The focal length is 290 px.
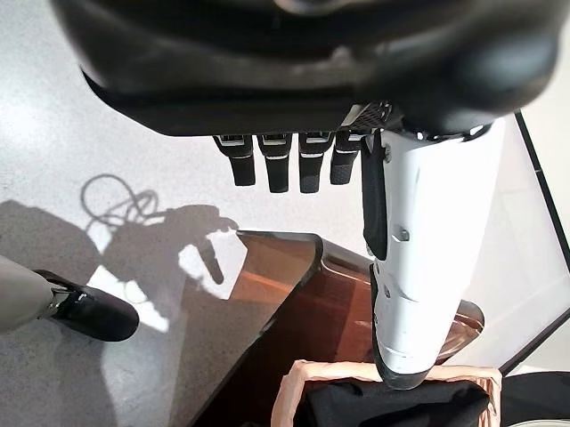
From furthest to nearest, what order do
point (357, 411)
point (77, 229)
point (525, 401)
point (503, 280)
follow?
point (503, 280)
point (77, 229)
point (525, 401)
point (357, 411)

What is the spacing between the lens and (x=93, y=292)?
0.45m

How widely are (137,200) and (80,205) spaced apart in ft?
0.28

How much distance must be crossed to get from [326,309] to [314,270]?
0.158 feet

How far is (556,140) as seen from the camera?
132.4 centimetres

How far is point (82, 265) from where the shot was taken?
47.5 centimetres

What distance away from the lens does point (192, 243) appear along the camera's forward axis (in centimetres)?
56.3

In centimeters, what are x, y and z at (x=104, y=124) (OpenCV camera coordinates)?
(-34.7, -15.8, 52.9)

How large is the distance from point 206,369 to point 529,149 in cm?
166.0

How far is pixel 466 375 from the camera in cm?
24.8

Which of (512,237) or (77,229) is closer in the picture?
(77,229)

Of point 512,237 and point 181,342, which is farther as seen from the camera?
point 512,237

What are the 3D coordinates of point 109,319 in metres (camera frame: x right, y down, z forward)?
(-0.282, 0.170, 0.440)

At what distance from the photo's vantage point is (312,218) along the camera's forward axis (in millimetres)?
704

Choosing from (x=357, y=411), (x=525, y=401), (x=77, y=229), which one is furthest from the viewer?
(x=77, y=229)

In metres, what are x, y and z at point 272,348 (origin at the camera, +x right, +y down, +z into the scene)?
(-0.021, 0.140, 0.289)

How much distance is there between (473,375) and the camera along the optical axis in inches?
9.93

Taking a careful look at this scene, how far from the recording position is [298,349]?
0.29 m

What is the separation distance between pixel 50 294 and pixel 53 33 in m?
0.48

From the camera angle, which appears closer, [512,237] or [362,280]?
[362,280]

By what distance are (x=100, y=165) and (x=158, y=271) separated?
21.7cm

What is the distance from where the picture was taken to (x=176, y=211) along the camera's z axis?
56.1 cm

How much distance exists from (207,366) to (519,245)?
127.6 cm
